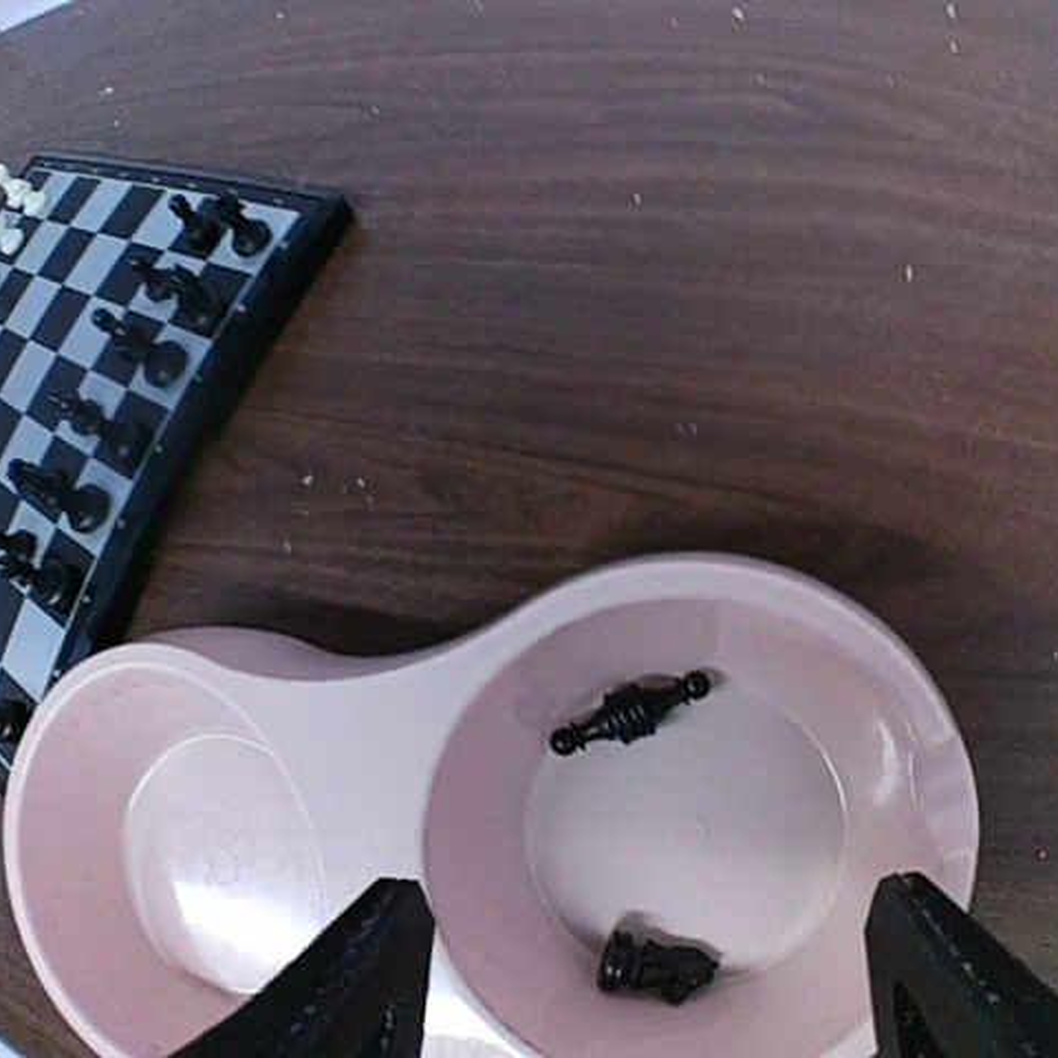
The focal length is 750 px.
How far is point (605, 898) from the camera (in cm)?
19.6
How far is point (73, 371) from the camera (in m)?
0.258
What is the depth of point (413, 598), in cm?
23.1
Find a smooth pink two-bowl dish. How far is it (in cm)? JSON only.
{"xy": [217, 783], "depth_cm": 20.9}
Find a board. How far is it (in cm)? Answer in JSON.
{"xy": [31, 342], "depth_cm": 26.9}
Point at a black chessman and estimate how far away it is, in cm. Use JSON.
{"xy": [633, 710], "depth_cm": 20.3}
